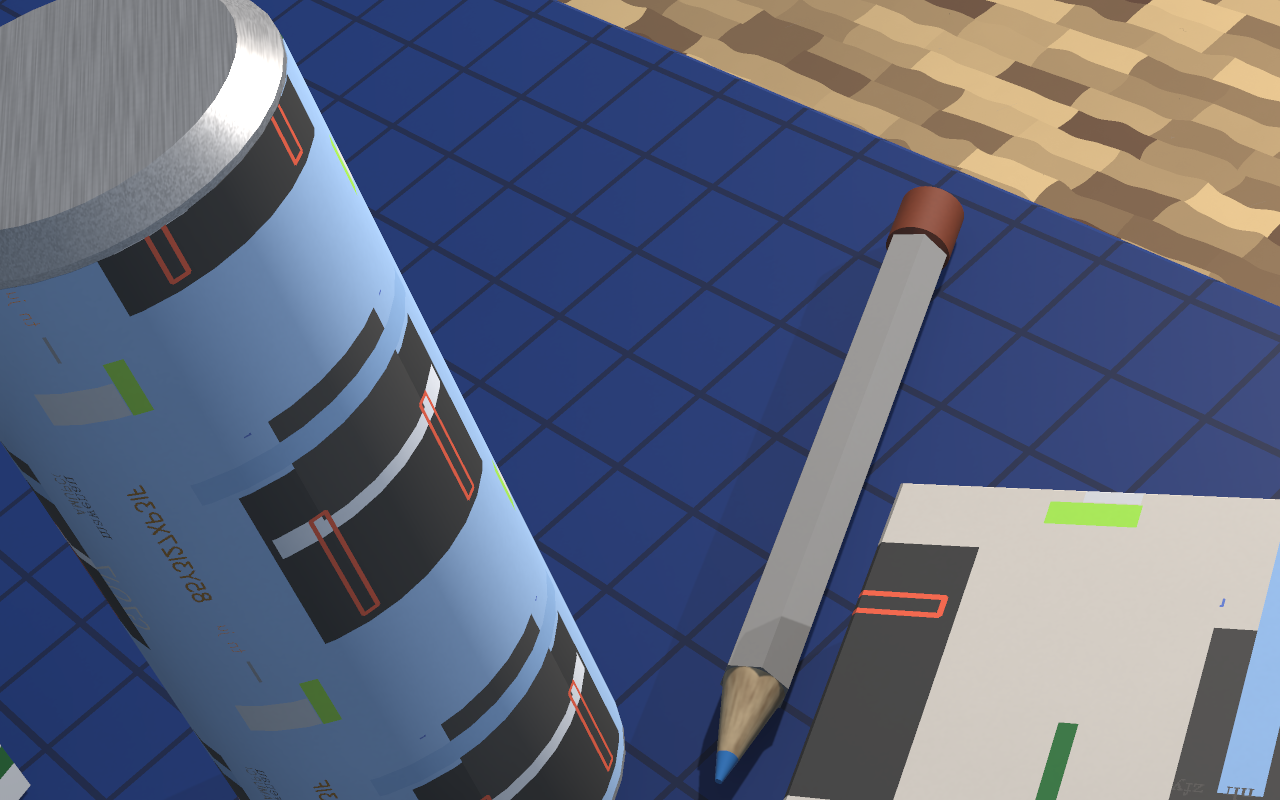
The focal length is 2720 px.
Say which is more distant from the camera: the pencil at (834, 471) or pixel (1171, 23).
Options: the pencil at (834, 471) | pixel (1171, 23)
pixel (1171, 23)
Estimate the distance between the camera and pixel (758, 252).
Options: 0.469 m | 0.251 m
0.469 m
From the camera's point of view, which is nearer: pixel (786, 174) or pixel (218, 513)?
Options: pixel (218, 513) | pixel (786, 174)
pixel (218, 513)
depth from camera for pixel (873, 421)
Options: 1.171 m | 0.419 m | 1.957 m | 0.701 m
0.419 m
In terms of distance from the camera, does pixel (897, 728) exceed pixel (15, 281)?
Options: Yes | No
Yes
